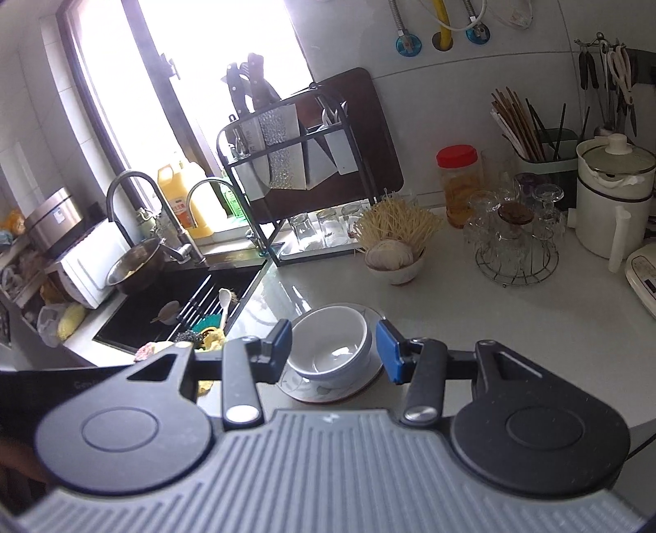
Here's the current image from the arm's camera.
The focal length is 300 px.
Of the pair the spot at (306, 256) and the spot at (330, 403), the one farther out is the spot at (306, 256).
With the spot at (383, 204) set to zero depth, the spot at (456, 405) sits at -24.9 centimetres.
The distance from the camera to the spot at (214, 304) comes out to 90.1 centimetres.
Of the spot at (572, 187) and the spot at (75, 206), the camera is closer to the spot at (572, 187).
